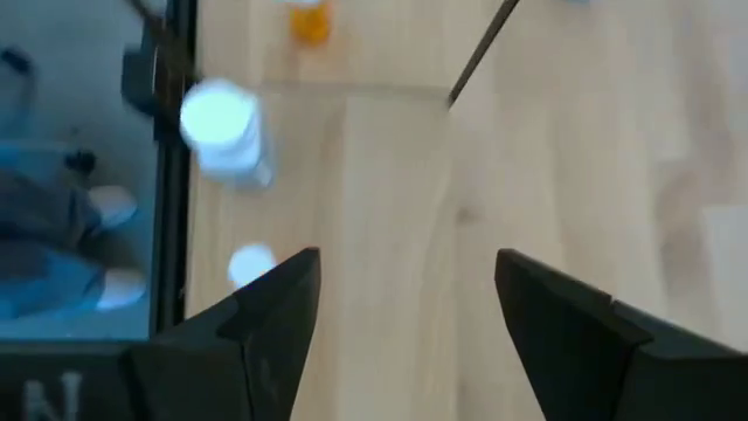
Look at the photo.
### How big is the gap between the gripper tips and the white bottle at pixel [222, 118]? (Unit: mm) Digits only.
152

